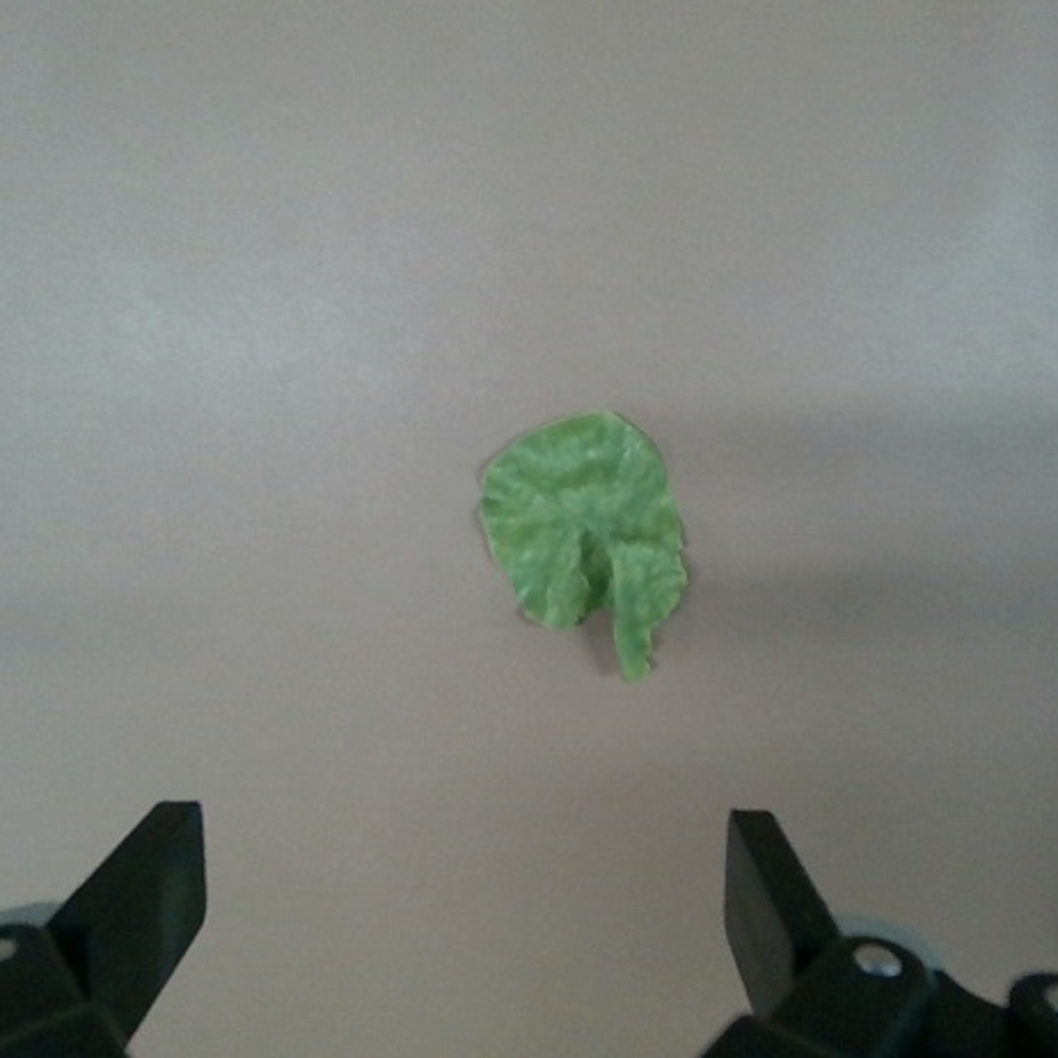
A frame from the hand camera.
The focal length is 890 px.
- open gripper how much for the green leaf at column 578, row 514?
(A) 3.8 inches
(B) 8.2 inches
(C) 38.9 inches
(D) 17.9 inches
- (A)
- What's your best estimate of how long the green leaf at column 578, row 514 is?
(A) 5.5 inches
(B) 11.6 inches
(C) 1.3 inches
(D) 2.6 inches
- (A)
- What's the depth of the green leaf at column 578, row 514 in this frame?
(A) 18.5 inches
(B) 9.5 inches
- (A)
